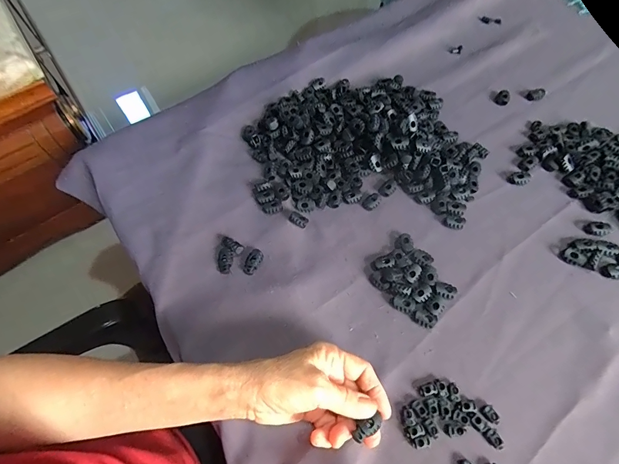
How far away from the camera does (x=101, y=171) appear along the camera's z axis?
1.581 ft

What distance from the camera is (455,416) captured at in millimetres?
318

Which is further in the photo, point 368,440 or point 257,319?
point 257,319

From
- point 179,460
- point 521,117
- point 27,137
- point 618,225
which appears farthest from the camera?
point 27,137

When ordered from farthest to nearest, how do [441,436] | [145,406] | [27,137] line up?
1. [27,137]
2. [441,436]
3. [145,406]

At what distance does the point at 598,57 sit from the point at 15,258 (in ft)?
4.630

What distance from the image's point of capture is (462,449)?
1.010ft

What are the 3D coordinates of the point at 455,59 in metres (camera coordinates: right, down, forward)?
(0.227, -0.268, 0.563)

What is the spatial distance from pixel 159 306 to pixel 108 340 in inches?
3.66

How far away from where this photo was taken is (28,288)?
107.1 cm

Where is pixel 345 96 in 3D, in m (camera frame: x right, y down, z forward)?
(0.050, -0.190, 0.508)

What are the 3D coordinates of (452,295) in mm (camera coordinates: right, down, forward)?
(147, 65, 372)

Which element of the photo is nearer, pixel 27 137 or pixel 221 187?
pixel 221 187

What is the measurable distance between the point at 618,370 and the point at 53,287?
1305 mm

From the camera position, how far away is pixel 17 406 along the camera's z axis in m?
0.268

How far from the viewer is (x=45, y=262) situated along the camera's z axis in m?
1.075

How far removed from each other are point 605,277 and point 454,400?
0.708 feet

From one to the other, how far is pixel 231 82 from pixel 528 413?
21.24 inches

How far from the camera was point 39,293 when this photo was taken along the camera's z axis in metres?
1.084

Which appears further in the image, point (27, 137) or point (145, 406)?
point (27, 137)

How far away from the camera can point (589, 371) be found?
33.5 centimetres

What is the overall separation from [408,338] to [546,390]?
0.128m

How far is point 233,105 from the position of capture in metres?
0.516
